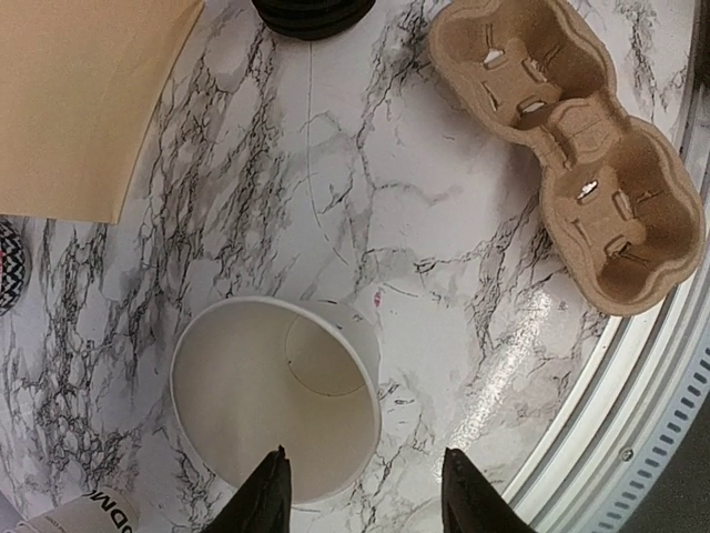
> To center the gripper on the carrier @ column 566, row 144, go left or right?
right
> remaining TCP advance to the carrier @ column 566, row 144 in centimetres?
12.7
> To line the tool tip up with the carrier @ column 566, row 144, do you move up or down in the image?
up
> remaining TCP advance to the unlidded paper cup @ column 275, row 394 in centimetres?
9.9
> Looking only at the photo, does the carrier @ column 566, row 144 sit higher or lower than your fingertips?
higher
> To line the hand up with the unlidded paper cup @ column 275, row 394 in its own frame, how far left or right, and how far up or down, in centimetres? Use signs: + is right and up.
(-5.2, -6.5)
